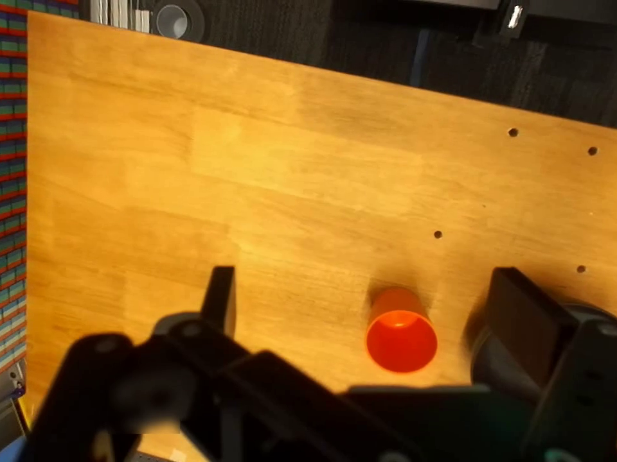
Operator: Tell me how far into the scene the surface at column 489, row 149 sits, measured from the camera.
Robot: About 20.3 inches.
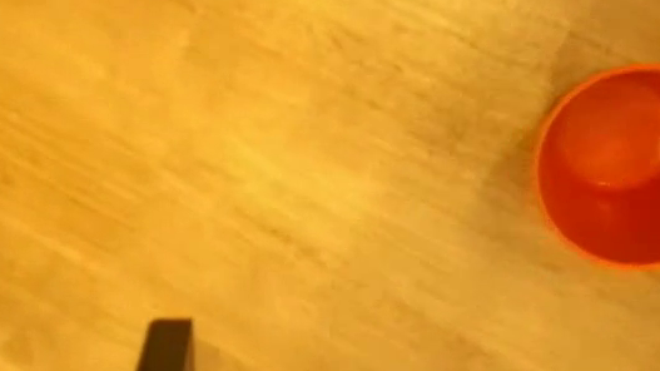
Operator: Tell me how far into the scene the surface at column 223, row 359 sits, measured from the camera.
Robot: About 19.4 inches.
